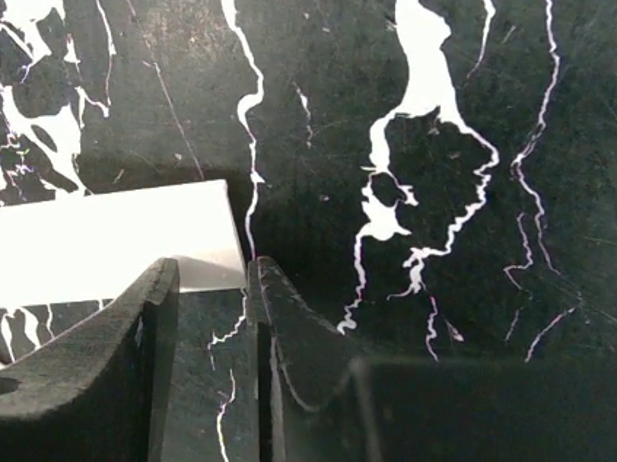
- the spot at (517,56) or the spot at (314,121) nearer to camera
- the spot at (517,56)
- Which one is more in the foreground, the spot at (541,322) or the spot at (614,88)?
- the spot at (614,88)
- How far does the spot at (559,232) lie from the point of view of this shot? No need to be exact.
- 12 centimetres
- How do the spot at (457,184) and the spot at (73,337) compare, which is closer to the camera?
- the spot at (73,337)
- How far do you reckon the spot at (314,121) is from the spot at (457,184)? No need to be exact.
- 3 centimetres
